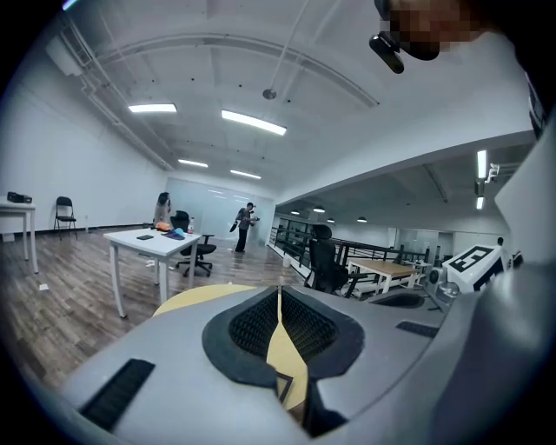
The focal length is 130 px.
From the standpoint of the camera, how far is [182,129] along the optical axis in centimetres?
328.1

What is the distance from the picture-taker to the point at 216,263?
2.68 metres

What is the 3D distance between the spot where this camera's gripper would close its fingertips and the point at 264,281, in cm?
253.7

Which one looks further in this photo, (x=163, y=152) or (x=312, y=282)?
(x=163, y=152)

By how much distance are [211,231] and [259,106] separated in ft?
16.42

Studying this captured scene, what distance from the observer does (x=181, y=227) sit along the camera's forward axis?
2.07 metres

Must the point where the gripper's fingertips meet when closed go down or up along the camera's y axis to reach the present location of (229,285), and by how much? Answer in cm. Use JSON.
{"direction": "down", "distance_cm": 29.1}

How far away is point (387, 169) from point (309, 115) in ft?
7.00

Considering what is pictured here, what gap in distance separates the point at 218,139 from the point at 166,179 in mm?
3303

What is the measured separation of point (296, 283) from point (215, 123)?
4790 mm

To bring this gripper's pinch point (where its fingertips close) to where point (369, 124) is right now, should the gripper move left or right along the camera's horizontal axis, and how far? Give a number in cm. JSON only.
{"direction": "right", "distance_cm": 154.1}

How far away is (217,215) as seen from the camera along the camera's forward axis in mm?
5513

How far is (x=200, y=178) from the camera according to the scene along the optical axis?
5278 mm

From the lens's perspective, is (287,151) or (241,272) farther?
(287,151)

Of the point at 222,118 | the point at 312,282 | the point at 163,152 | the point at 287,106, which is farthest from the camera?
the point at 163,152

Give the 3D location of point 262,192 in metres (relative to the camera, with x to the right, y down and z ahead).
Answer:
(-0.768, -1.396, 6.081)

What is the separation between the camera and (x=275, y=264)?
3578 millimetres

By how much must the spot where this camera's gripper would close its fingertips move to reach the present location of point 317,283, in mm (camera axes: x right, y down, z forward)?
(398, 600, 1177)

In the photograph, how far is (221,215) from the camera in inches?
219.19

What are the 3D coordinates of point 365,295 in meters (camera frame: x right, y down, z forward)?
(1.801, 1.529, 2.255)

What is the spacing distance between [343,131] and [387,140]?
1214mm

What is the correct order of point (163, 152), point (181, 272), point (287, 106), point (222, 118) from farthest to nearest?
point (163, 152)
point (222, 118)
point (287, 106)
point (181, 272)

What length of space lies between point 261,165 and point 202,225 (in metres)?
3.74

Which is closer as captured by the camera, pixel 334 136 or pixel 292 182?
pixel 334 136

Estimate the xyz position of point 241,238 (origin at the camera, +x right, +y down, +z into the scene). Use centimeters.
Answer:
(-123.2, 54.9, 425.0)

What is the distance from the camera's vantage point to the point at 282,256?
444.4 cm

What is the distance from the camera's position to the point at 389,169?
57.96 inches
